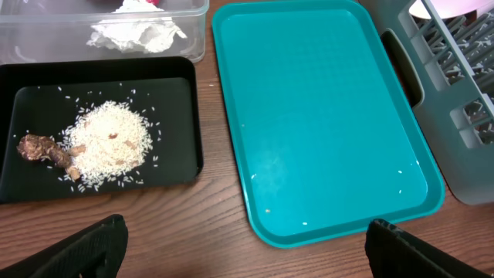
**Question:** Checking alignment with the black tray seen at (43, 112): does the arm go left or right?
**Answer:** Left

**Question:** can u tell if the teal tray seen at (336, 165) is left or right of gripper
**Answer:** Right

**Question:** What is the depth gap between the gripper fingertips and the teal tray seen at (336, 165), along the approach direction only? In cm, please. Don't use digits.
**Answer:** Twenty-five centimetres

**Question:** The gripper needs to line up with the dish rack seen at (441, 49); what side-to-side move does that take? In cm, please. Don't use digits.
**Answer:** Right twenty-nine centimetres

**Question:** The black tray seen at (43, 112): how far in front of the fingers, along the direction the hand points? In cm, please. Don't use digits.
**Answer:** Twenty-six centimetres

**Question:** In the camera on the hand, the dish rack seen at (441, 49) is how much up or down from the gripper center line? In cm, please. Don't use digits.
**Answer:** Up three centimetres

